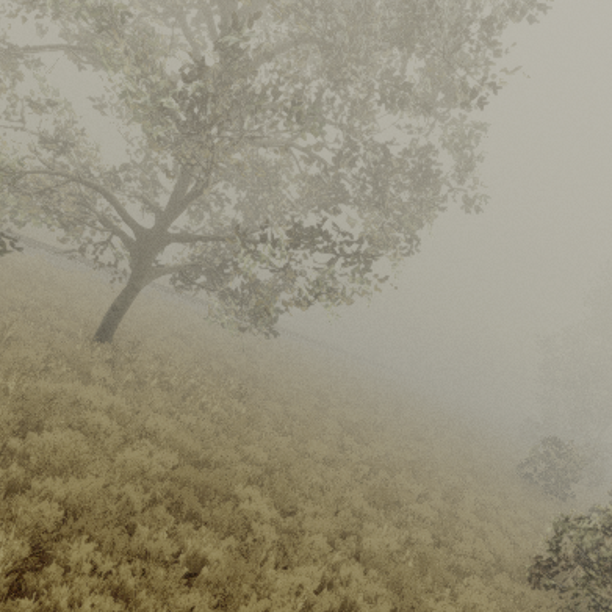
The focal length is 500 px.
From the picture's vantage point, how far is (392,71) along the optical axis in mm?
13472

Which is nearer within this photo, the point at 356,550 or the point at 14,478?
the point at 14,478

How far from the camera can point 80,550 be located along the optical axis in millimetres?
5533

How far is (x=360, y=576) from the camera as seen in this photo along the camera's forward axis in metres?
7.37

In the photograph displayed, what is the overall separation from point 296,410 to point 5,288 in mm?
9527

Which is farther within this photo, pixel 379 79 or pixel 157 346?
pixel 157 346

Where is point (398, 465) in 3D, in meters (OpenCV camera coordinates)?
(2.90, 4.95, 14.99)

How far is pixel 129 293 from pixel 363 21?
9.26m

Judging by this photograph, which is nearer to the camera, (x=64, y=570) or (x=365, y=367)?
(x=64, y=570)

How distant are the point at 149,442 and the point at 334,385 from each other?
61.1 ft

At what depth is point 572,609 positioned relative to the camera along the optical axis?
945cm

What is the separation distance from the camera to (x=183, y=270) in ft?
51.6

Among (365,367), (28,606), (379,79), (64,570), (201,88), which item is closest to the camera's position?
(28,606)

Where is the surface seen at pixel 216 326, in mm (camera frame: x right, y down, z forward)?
(-4877, 1250, 29405)

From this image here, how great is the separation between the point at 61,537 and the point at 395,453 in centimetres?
1234

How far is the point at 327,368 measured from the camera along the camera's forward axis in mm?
32661

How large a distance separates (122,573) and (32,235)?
3378 cm

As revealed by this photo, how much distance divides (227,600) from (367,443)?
11.2 metres

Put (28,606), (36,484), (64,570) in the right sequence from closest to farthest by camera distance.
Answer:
(28,606) → (64,570) → (36,484)

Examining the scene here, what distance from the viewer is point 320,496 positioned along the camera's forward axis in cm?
993

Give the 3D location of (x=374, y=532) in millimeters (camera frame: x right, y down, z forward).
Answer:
(1313, 4233, 9032)

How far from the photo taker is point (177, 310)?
28967mm

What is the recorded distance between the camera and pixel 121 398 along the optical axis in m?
11.7
